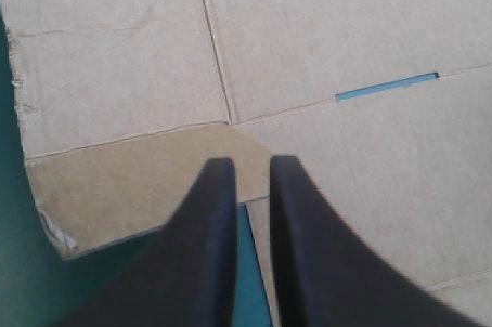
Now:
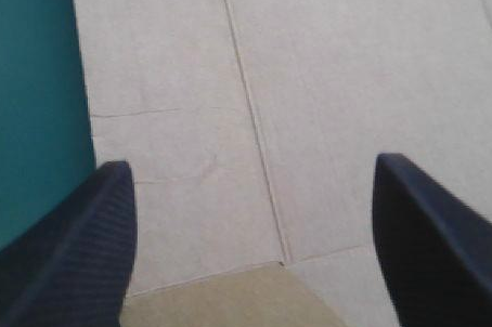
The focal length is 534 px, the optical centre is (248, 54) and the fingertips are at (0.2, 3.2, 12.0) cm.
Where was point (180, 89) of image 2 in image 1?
out of view
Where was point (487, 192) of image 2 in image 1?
[455, 45]
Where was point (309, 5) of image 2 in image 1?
out of view
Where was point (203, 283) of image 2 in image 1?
[134, 141]
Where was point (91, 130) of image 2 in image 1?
out of view
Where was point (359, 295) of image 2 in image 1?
[311, 153]
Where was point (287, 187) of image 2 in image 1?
[234, 43]
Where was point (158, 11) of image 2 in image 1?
out of view
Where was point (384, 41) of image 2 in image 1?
out of view
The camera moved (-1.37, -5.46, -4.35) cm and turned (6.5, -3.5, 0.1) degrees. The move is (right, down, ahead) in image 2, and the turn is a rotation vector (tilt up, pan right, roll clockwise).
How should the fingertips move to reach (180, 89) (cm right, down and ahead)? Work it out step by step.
Match in image 1: out of view, so can't triangulate
Depth by eye ≈ 33.6 cm
Right of the camera = (x - centre x) × depth / focal length = (180 - 248) × 33.6 / 534 = -4.3 cm
Down from the camera = (y - centre y) × depth / focal length = (89 - 54) × 33.6 / 534 = 2.2 cm
Offset = (right, down, depth) - fingertips = (-4.3, 2.2, 33.6) - (0.2, 3.2, 12.0) = (-4.5, -1.0, 21.6) cm
If I closed now, would that point be between the fingertips? no
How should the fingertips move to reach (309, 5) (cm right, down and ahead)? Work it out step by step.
Match in image 1: out of view, so can't triangulate
Depth by eye ≈ 36.0 cm
Right of the camera = (x - centre x) × depth / focal length = (309 - 248) × 36.0 / 534 = 4.1 cm
Down from the camera = (y - centre y) × depth / focal length = (5 - 54) × 36.0 / 534 = -3.3 cm
Offset = (right, down, depth) - fingertips = (4.1, -3.3, 36.0) - (0.2, 3.2, 12.0) = (3.9, -6.5, 24.0) cm
If I closed now, would that point be between the fingertips? no
